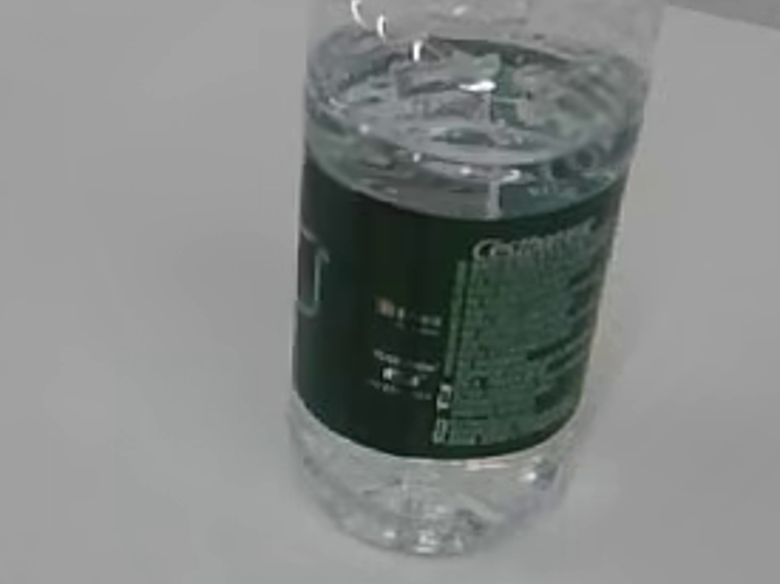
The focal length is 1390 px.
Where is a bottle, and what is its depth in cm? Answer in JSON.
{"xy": [483, 1], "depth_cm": 22.3}
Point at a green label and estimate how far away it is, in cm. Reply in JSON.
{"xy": [446, 327], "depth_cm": 24.7}
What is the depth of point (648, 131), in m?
0.43
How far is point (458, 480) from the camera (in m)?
0.27
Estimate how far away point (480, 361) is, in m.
0.25
